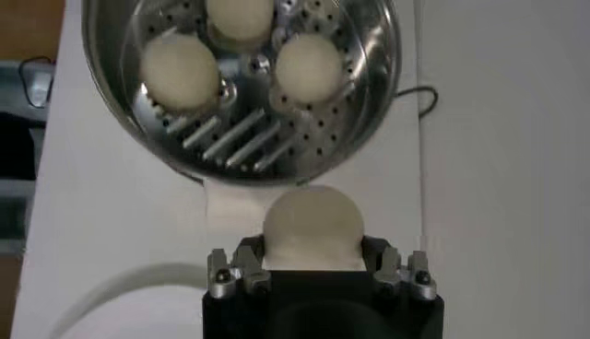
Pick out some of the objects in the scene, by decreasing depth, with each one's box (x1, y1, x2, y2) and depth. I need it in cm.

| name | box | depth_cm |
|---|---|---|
| black cable | [396, 86, 439, 119] | 54.2 |
| white plate | [62, 286, 206, 339] | 42.0 |

